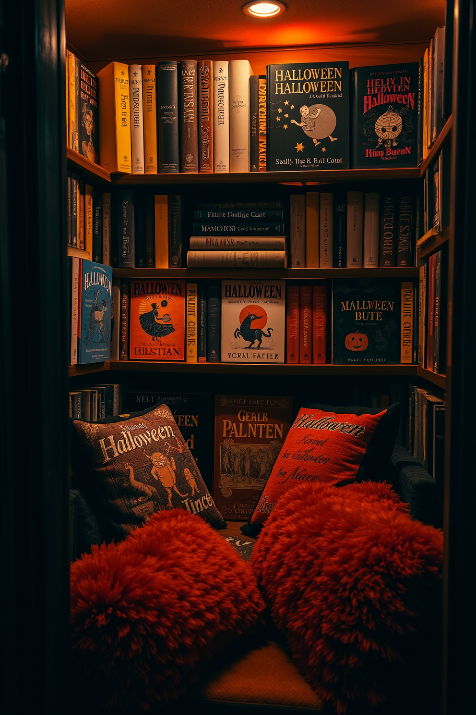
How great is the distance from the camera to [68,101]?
150 cm

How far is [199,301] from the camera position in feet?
5.86

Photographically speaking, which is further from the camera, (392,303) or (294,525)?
(392,303)

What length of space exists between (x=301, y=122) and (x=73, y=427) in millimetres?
1253

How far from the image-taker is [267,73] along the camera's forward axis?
1646mm

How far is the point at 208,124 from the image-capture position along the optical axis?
168 centimetres

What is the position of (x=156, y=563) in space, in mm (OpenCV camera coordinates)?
(-151, 380, 883)

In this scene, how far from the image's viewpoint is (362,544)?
822mm

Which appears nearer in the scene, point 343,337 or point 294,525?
point 294,525

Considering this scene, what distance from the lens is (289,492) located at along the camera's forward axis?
115 centimetres

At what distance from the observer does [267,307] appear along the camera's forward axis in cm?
175

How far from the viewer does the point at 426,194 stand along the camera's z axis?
5.00ft

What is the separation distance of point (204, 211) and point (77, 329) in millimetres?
635

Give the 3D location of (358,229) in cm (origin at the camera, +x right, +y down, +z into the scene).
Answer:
(43, -45, 170)

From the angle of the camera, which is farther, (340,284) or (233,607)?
(340,284)

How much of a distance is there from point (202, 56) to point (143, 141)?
0.43 m

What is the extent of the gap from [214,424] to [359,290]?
0.71 m

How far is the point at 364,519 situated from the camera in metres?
0.88

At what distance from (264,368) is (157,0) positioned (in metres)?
1.20

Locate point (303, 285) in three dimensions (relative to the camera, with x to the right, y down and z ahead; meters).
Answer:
(0.24, -0.27, 1.79)

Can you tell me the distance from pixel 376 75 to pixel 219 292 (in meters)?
0.90

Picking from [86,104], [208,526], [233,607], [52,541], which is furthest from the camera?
[86,104]

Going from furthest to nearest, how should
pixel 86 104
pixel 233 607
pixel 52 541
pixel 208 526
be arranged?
pixel 86 104 > pixel 208 526 > pixel 233 607 > pixel 52 541
